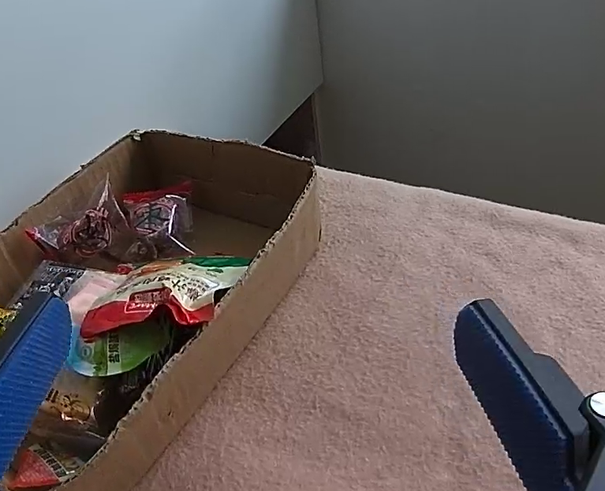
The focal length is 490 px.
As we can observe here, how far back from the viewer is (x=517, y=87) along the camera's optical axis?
2.190 ft

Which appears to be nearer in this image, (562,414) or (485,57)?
(562,414)

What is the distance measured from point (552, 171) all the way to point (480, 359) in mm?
746

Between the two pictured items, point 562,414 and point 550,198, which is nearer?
point 562,414

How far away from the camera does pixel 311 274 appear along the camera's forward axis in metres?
0.318

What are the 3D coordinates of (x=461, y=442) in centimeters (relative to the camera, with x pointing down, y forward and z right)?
(10.1, 22.1, 8.0)

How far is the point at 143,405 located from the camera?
0.613ft

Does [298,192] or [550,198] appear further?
[550,198]

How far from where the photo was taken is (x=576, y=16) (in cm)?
55.3

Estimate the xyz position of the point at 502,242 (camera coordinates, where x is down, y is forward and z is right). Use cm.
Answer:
(0.2, 31.7, 13.8)

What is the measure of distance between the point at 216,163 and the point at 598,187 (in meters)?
0.667

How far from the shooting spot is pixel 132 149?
1.178 feet

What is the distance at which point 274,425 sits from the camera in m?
0.239

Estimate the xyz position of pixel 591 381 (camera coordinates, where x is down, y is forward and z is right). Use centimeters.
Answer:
(8.2, 23.1, 16.1)

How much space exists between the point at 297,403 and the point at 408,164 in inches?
26.51

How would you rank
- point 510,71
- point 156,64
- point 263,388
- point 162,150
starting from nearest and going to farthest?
point 263,388 < point 162,150 < point 156,64 < point 510,71

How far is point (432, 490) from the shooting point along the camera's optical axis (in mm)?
205

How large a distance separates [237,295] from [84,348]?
0.258 feet

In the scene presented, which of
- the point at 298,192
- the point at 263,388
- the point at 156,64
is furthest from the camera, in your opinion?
the point at 156,64

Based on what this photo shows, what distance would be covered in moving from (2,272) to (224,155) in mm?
176

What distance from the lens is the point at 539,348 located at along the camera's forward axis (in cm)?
25.3

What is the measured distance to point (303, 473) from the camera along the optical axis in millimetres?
218

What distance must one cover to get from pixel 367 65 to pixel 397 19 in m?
0.102
